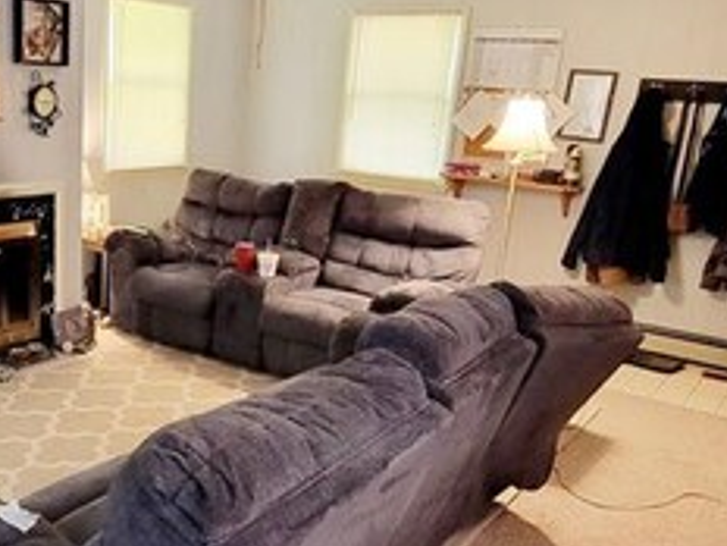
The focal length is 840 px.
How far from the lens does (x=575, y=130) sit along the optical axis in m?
5.75

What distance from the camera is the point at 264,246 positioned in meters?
5.13

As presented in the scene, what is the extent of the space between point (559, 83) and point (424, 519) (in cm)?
396

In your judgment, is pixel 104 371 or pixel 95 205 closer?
pixel 104 371

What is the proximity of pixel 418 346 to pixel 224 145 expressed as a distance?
503 cm

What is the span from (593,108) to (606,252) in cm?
90

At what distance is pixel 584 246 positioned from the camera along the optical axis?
18.5 ft

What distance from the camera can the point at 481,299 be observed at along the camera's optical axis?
2.35 m

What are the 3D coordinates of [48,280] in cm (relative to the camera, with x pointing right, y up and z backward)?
(-175, -4, -443)

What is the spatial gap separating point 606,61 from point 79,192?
3284mm

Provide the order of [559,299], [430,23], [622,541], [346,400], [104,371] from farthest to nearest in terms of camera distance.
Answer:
[430,23], [104,371], [622,541], [559,299], [346,400]

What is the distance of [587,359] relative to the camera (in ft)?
9.41

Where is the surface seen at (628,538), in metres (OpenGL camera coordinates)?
(0.91, -0.96, -3.24)

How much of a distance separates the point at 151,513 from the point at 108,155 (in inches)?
184

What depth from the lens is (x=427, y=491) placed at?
2246mm

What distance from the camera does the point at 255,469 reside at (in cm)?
137

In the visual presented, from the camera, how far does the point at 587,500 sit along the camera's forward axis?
350 centimetres

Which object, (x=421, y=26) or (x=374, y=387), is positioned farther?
(x=421, y=26)

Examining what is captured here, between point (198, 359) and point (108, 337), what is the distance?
24.9 inches

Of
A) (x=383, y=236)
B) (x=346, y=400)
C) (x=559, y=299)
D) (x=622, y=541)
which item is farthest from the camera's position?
(x=383, y=236)

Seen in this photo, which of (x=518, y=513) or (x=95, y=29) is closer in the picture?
(x=518, y=513)

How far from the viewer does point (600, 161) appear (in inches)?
225

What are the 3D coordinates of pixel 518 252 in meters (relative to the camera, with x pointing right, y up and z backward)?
(0.98, 0.12, -6.07)
